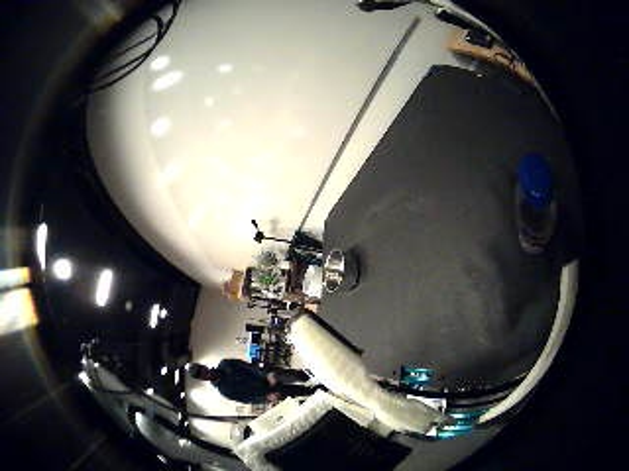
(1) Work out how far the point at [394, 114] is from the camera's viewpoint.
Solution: 20.6 in.
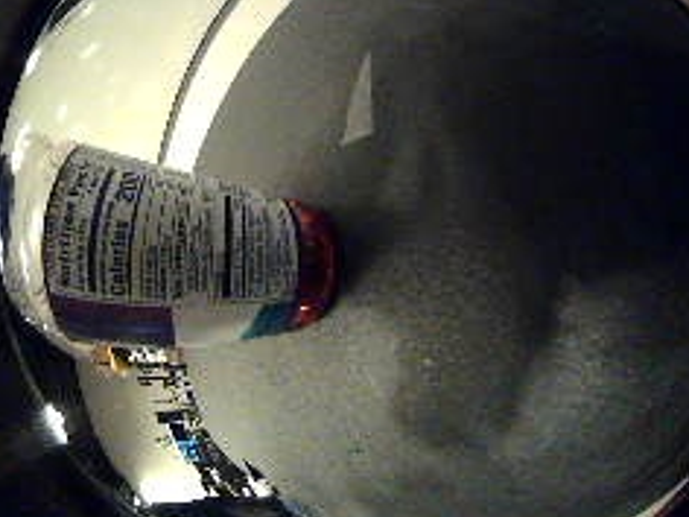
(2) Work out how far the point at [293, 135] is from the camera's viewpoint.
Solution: 6.0 in.
